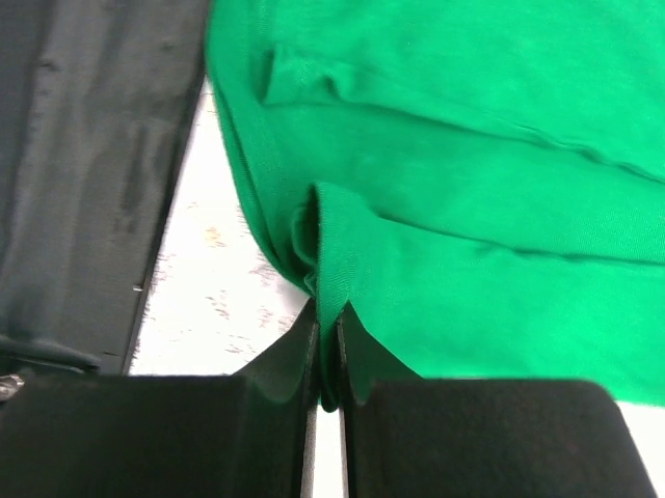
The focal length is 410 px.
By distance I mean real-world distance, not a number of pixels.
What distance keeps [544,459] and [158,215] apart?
0.654 ft

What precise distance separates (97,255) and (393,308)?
152 mm

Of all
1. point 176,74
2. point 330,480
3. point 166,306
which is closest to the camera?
point 176,74

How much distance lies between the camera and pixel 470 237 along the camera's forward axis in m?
0.221

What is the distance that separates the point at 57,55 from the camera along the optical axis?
177mm

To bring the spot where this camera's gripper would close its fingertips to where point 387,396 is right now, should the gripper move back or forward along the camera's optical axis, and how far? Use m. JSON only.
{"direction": "back", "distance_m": 0.115}

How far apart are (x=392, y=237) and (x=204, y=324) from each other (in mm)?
108

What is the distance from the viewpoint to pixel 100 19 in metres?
0.177

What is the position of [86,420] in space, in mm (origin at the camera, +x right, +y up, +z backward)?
(-19, -13, -32)

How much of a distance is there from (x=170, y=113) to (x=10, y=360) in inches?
5.75

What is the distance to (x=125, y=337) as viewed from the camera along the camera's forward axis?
208 millimetres

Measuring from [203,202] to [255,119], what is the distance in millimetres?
47

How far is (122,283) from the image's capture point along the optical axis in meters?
0.202

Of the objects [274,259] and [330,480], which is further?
[330,480]

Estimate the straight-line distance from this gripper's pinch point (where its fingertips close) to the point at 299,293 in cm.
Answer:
7.0

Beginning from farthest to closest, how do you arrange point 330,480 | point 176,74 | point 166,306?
point 330,480
point 166,306
point 176,74

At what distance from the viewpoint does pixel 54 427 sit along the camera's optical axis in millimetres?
31

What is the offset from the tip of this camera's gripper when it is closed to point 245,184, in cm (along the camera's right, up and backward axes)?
(-3.9, 5.1, -3.8)

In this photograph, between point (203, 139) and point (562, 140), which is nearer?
point (203, 139)

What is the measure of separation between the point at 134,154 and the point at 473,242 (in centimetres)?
17.7

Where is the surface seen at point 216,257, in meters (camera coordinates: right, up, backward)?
(-0.059, -0.002, -0.206)

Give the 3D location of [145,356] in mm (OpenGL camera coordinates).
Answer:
(-97, -54, -211)

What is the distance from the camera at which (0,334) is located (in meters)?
0.199

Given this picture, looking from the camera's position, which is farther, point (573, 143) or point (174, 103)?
point (573, 143)

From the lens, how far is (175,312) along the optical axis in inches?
8.22

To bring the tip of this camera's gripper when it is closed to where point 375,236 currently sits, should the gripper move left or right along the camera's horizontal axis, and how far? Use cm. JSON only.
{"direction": "right", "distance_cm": 2.3}

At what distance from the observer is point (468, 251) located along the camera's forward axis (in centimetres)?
22.1
